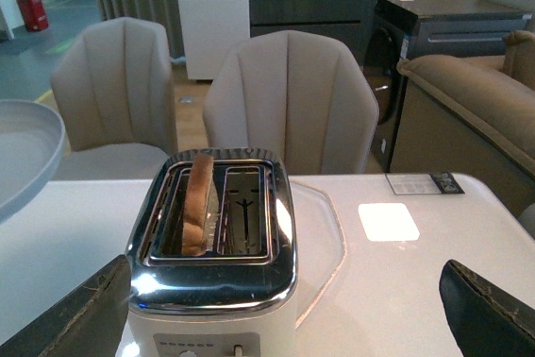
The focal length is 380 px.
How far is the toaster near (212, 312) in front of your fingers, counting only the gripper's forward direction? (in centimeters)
Approx. 12 centimeters

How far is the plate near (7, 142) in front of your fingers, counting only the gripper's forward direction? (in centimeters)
Approx. 28 centimeters

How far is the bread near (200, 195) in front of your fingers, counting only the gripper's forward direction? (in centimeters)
Approx. 21 centimeters

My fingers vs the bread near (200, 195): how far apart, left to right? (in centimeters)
Left 6 centimeters

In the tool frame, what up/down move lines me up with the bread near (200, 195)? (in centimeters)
Down 11 centimeters

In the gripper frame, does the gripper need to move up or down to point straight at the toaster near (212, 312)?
Down

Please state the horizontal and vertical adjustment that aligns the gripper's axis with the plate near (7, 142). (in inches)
Left 10 inches, down 3 inches

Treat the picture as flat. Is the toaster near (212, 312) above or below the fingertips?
Below

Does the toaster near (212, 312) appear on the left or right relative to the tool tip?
Left

